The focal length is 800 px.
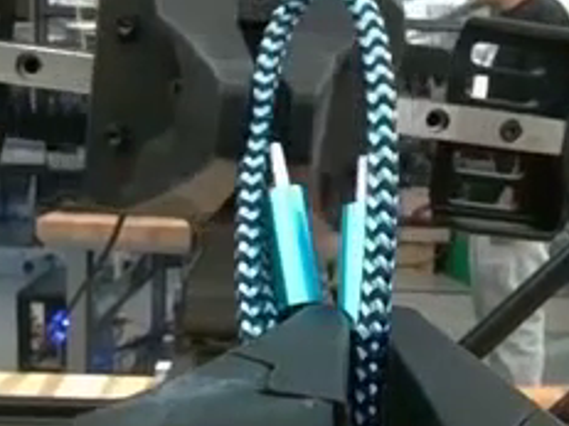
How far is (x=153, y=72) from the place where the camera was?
0.179 meters

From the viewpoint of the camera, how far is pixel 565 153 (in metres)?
0.216

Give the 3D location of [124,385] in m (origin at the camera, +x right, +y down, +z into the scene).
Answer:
(-0.172, 0.185, 0.857)

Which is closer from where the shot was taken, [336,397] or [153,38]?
[336,397]

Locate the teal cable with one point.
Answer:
(306, 153)

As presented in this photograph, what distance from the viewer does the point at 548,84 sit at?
0.697 ft

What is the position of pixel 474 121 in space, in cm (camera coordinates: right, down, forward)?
(5.0, -2.4, 20.9)

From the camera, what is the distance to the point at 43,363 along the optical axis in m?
2.691

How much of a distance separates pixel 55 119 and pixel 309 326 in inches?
5.02

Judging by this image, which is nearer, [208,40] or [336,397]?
[336,397]

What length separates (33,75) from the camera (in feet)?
0.637

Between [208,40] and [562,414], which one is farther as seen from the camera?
[562,414]

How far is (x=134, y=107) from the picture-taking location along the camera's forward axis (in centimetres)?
18.4

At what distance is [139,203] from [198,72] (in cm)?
3.6

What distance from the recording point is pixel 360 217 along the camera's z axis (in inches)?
4.37

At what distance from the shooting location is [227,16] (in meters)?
0.178

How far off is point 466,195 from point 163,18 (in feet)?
0.314
